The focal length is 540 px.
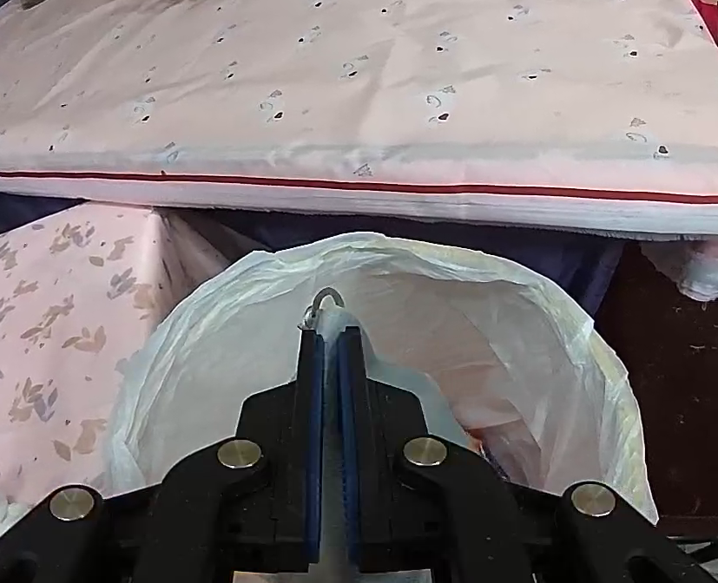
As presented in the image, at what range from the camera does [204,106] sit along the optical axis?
1.318 ft

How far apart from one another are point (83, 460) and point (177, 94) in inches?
12.29

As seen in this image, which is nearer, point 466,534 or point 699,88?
point 466,534

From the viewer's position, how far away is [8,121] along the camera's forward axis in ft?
1.53

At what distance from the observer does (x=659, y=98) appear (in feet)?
0.98

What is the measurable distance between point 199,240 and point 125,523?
383 millimetres

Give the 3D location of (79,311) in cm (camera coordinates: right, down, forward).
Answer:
(-19.4, 1.9, 34.1)

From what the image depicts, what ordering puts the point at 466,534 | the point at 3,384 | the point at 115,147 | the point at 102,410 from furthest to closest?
the point at 115,147 → the point at 3,384 → the point at 102,410 → the point at 466,534

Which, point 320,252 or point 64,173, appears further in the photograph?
point 64,173

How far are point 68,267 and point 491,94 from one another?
0.34m

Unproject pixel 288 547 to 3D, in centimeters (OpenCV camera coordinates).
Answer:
(-0.9, 3.7, 7.0)

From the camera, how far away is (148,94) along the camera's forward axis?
437mm

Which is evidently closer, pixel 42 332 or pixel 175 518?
pixel 175 518

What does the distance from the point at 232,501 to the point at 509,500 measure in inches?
1.58

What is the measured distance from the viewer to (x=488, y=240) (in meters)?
0.34

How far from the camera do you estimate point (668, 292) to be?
1.811ft

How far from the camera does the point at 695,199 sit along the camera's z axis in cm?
25.5

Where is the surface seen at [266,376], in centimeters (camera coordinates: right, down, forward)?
(-5.8, 5.6, 34.0)

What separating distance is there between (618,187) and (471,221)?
8.9cm

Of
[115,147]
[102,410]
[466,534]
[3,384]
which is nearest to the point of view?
[466,534]

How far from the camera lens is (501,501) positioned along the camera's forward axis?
7.1cm

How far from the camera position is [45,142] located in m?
0.42

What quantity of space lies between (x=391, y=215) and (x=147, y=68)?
1.097 feet
